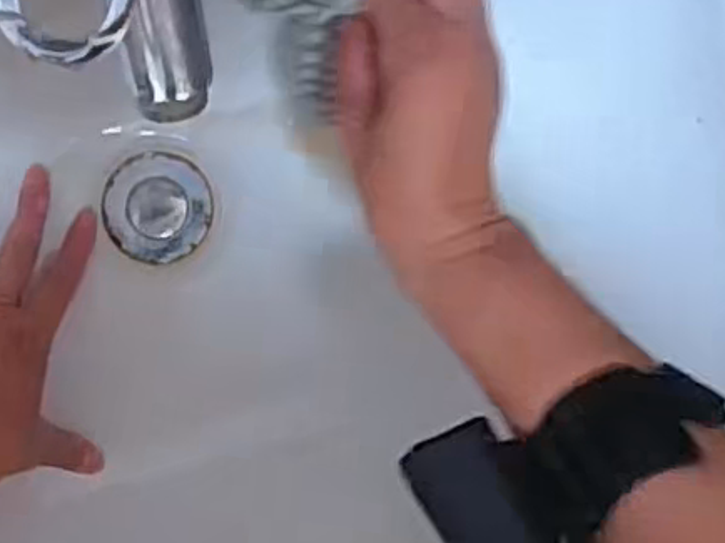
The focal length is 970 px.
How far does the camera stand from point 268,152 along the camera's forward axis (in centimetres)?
53.6

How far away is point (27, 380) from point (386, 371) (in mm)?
179

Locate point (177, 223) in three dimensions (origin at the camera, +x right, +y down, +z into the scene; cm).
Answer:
(-10.3, -2.7, 53.4)

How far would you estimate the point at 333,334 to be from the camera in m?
0.52

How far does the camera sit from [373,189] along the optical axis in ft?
1.30

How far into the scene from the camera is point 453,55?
1.232 ft

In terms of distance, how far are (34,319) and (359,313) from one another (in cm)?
16.7

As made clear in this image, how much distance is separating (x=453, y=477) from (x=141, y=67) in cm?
18.1

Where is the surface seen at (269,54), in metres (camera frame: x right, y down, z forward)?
(-0.051, -0.119, 0.521)

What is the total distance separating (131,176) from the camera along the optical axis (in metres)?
0.53

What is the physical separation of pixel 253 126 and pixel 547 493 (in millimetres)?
267

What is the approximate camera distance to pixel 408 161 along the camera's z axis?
38.2 centimetres

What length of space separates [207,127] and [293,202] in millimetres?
65

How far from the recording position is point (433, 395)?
500mm

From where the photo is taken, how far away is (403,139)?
0.38m

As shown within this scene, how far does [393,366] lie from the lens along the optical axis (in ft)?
1.66

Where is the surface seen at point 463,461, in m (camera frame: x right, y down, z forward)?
(0.034, 0.066, 0.362)

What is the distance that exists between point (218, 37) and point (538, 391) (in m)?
0.26
